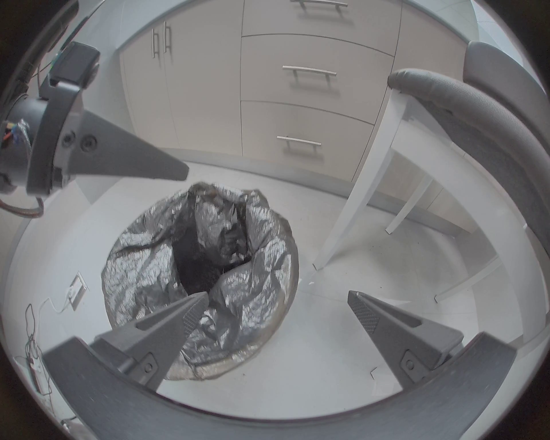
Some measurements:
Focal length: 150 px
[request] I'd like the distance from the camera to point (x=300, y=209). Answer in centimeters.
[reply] 56.4
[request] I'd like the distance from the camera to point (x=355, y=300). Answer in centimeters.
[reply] 7.8
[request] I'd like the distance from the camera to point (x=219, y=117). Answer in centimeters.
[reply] 48.6
